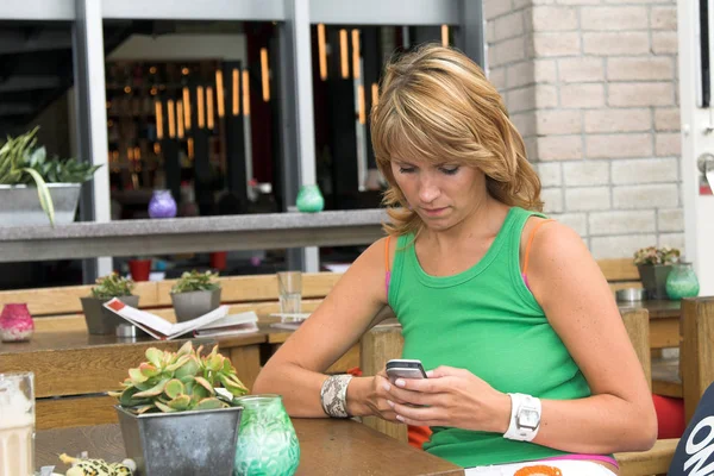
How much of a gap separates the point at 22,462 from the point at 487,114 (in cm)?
93

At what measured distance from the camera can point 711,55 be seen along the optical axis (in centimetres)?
441

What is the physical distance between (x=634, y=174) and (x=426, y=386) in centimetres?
335

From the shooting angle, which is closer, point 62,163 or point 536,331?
point 536,331

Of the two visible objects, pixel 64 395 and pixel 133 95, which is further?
pixel 133 95

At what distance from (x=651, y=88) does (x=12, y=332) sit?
284cm

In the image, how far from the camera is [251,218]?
14.4ft

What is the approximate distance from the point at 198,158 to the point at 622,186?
7777 millimetres

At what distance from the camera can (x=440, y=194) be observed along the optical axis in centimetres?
185

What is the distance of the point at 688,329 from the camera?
2.27 m

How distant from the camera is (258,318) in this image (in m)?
3.54

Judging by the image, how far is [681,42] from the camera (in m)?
4.59

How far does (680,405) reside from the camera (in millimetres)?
2807

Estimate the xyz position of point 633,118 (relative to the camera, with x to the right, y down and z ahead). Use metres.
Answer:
(1.13, -0.49, 4.72)

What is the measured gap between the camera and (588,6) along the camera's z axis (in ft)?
15.3

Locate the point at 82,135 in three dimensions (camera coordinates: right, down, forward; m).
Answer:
(-1.21, -0.45, 5.07)

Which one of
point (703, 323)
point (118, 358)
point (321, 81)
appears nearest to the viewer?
point (703, 323)

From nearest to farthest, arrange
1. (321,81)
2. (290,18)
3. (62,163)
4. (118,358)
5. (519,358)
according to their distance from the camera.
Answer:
(519,358) → (118,358) → (62,163) → (290,18) → (321,81)

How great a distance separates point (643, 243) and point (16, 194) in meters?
2.48

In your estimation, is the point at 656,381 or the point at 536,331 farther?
the point at 656,381

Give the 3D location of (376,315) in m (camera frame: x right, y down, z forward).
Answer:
(0.03, 0.14, 2.04)

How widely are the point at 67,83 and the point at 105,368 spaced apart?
484 cm

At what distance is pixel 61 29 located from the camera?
5.46 m
